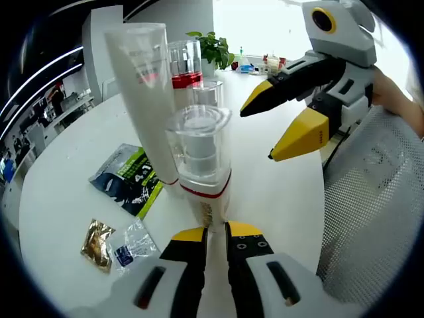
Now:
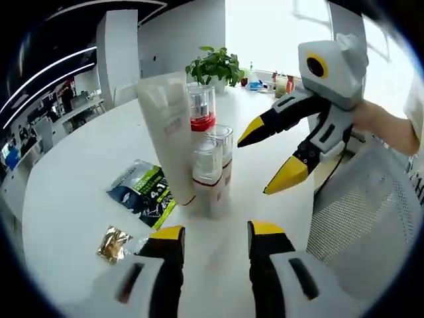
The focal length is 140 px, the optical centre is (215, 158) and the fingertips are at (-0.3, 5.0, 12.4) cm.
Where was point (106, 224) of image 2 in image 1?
[89, 218]
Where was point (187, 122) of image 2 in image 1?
[167, 74]
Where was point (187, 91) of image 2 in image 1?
[165, 39]
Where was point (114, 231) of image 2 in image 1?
[97, 225]
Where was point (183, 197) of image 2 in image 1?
[168, 174]
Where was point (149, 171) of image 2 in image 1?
[134, 154]
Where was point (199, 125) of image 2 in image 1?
[182, 80]
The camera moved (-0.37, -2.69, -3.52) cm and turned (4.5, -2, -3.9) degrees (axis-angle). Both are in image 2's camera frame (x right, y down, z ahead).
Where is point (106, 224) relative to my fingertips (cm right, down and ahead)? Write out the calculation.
Match in image 1: (89, 218)
Lens distortion: too large to triangulate
Depth ≈ 16.9 cm
Right of the camera ≈ -19.1 cm
Down from the camera ≈ 11.6 cm
Offset = (right, down, depth) - fingertips = (-19.1, 11.6, 16.9) - (-0.3, 5.0, 12.4) = (-18.8, 6.6, 4.5) cm
Is that point where the fingertips would close? no
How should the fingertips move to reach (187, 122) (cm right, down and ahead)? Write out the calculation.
Match in image 1: (167, 74)
Lens distortion: too large to triangulate
Depth ≈ 13.9 cm
Right of the camera = (x - centre x) · depth / focal length = (187 - 215) · 13.9 / 140 = -2.8 cm
Down from the camera = (y - centre y) · depth / focal length = (122 - 158) · 13.9 / 140 = -3.6 cm
Offset = (right, down, depth) - fingertips = (-2.8, -3.6, 13.9) - (-0.3, 5.0, 12.4) = (-2.5, -8.6, 1.5) cm
Is that point where the fingertips would close? no
